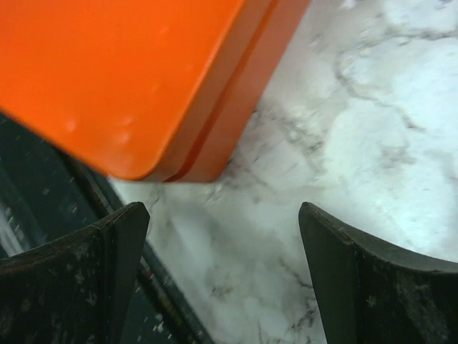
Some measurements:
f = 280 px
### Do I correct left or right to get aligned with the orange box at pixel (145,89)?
Aligning the TCP with the orange box requires a shift to the left.

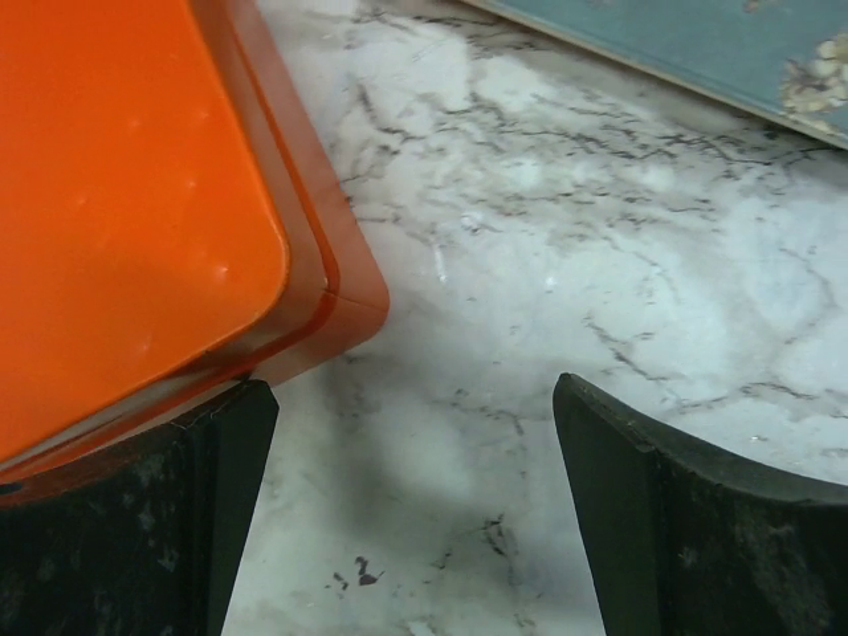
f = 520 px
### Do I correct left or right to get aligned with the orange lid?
Aligning the TCP with the orange lid requires a shift to the left.

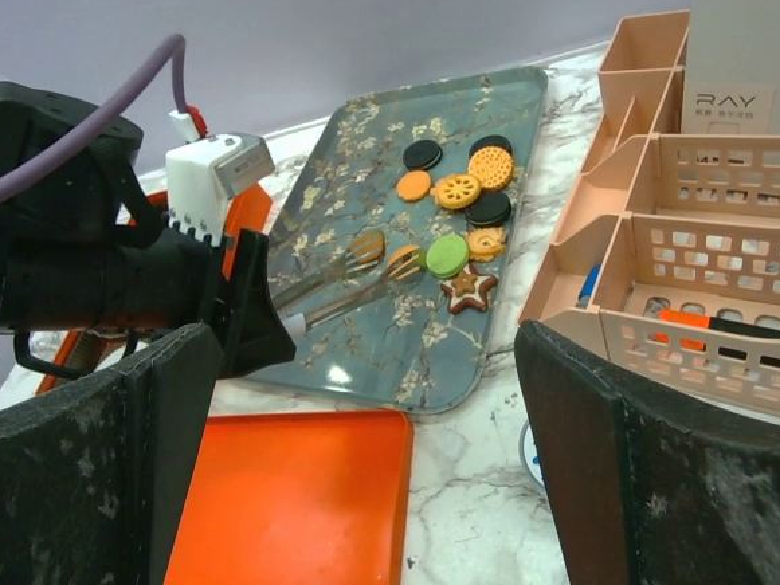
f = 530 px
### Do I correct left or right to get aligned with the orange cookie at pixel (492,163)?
Aligning the TCP with the orange cookie at pixel (492,163) requires a shift to the right.

